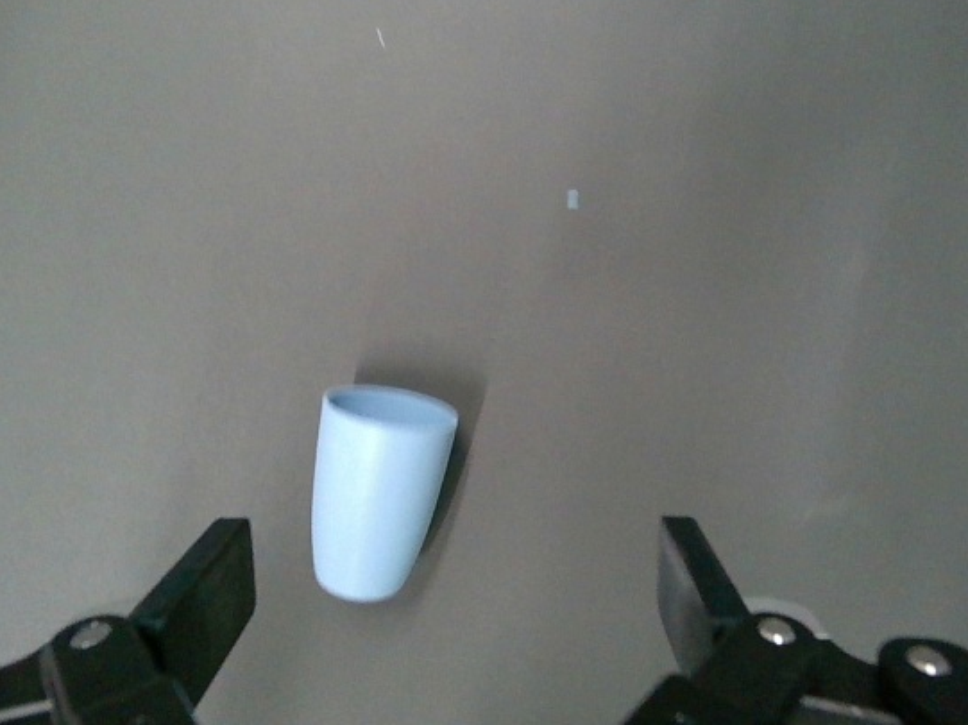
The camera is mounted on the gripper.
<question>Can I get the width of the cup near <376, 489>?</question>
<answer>7.3cm</answer>
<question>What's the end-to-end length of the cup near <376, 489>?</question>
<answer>12.5cm</answer>
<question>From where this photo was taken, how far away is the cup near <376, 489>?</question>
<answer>37.7cm</answer>
